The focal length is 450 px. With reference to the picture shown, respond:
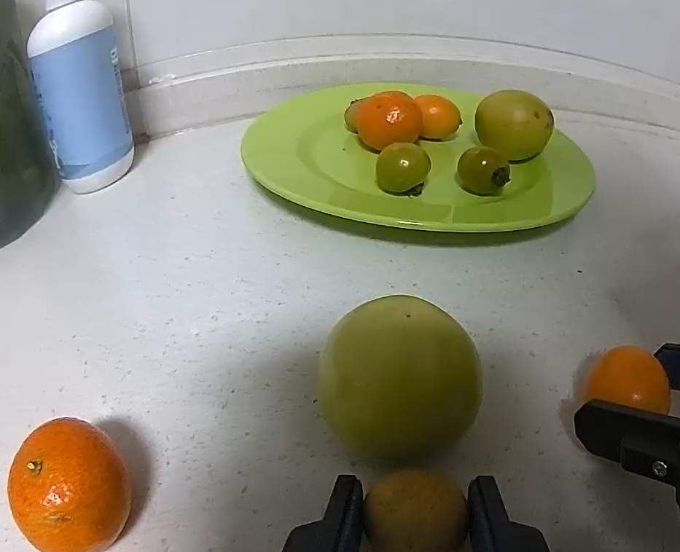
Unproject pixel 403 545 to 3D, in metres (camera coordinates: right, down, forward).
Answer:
(0.014, 0.063, 0.091)

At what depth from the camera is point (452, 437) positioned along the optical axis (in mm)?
114

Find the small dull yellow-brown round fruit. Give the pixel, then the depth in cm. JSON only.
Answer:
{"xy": [414, 520], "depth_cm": 9.3}

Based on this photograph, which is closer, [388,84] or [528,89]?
[388,84]

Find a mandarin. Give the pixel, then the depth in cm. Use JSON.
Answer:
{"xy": [69, 489], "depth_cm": 9.4}

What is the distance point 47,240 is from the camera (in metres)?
0.242

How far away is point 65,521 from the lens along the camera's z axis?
0.296 feet

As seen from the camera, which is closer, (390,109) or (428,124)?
(390,109)

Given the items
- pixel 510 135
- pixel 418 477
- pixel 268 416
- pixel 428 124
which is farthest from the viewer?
pixel 428 124

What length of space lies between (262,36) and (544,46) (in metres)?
0.262

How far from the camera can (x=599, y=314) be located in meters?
0.177

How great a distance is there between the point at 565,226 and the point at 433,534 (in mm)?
199

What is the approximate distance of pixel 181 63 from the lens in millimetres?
326

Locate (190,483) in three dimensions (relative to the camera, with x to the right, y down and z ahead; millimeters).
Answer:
(-50, 62, 126)

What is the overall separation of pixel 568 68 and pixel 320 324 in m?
0.393

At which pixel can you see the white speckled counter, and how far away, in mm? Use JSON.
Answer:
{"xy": [215, 317], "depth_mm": 181}

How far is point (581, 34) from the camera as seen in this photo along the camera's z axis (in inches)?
14.33

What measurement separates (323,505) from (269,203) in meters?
0.169

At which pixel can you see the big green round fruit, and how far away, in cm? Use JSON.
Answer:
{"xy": [399, 376], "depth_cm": 10.7}

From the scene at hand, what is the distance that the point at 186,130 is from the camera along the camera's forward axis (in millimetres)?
347

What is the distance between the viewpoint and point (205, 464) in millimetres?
130
